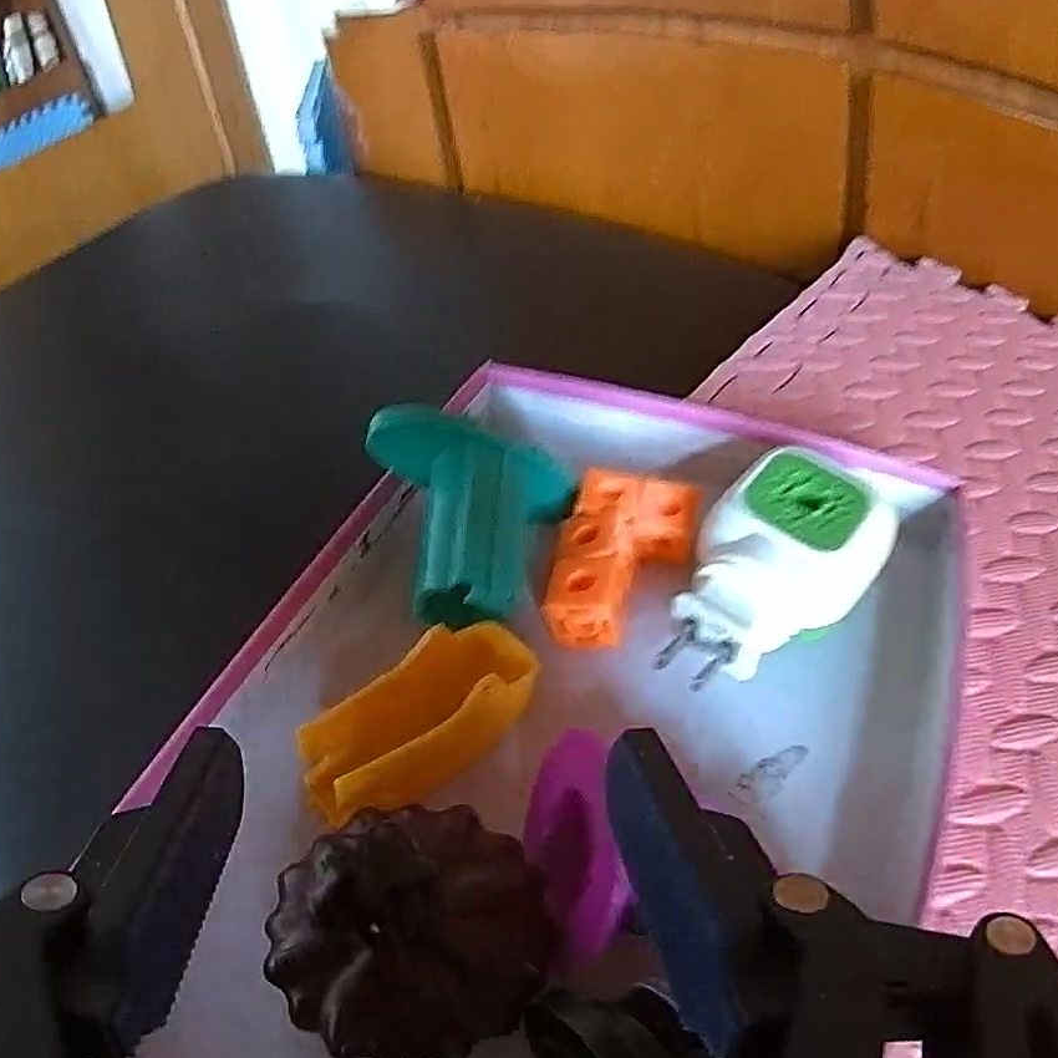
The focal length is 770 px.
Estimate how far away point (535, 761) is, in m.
0.208
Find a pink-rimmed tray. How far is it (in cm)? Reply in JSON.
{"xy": [945, 665], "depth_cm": 17.8}
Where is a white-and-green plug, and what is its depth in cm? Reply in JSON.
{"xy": [789, 565], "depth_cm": 19.1}
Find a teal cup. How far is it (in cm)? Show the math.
Position in the image: (472, 540)
Opposite edges: (411, 598), (486, 426)
Size in pixels = sqrt((486 - 411)**2 + (598 - 426)**2) = 188 px
Physical size ~ 5.8 cm
Depth = focal length * physical size / size in pixels = 770 * 5.8 / 188 = 23.8 cm
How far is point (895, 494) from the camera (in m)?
0.228
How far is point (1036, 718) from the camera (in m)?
0.182
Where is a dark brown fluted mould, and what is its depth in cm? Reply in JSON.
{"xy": [410, 939], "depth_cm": 13.6}
